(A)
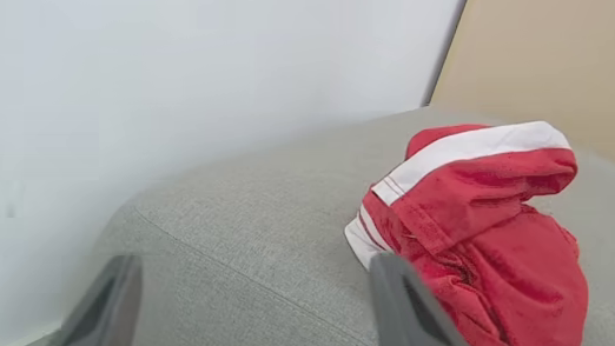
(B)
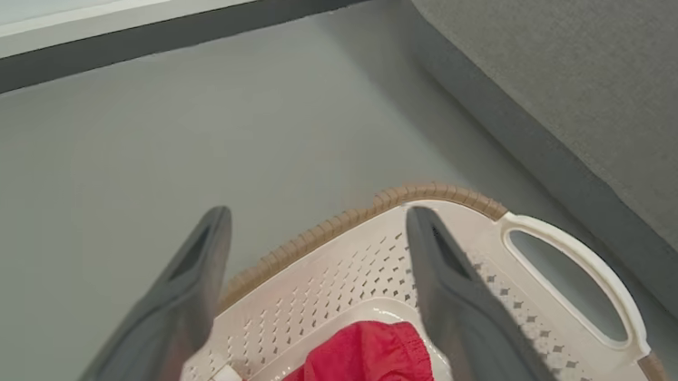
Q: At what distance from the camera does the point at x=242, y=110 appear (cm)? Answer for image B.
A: That's 48.5 cm.
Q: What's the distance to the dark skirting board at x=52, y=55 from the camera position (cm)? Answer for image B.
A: I'd say 42.3 cm.
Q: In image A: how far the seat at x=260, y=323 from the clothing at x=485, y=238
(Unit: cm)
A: 18.5 cm or so.
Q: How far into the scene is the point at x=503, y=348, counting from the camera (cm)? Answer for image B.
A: The camera is 7.9 cm from the point at x=503, y=348.
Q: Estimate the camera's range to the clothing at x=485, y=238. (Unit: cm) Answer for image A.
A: Somewhere near 44.2 cm.
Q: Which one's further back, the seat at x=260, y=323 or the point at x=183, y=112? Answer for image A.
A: The point at x=183, y=112 is the farther one.
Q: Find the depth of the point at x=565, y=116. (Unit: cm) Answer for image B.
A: It's 39.9 cm away.
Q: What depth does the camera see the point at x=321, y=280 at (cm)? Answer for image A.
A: 47.0 cm.
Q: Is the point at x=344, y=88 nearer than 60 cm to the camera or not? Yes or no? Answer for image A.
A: No.
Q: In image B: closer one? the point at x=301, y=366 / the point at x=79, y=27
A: The point at x=301, y=366 is in front.
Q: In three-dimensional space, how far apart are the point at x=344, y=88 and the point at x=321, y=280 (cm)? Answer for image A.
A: My estimate is 74.9 cm.
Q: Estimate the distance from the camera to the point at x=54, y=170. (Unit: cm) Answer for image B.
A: I'd say 38.9 cm.
